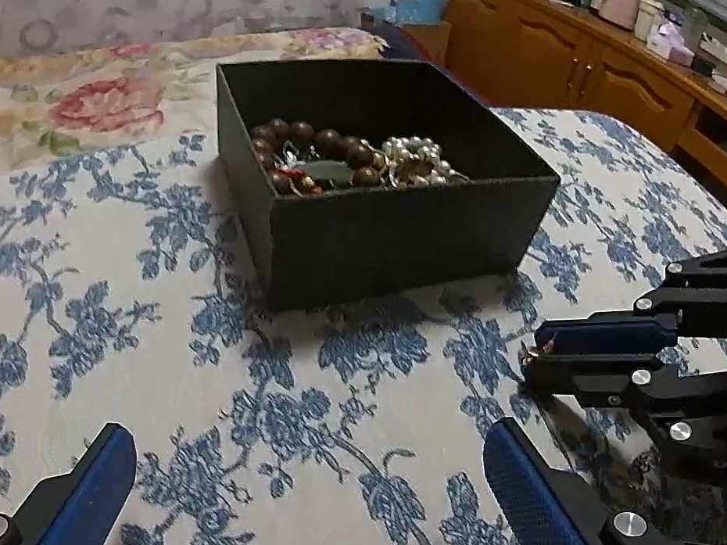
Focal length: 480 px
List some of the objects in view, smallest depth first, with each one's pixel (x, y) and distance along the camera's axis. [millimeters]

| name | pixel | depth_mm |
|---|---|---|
| black box | [351, 245] | 175 |
| wooden cabinet | [615, 84] | 1125 |

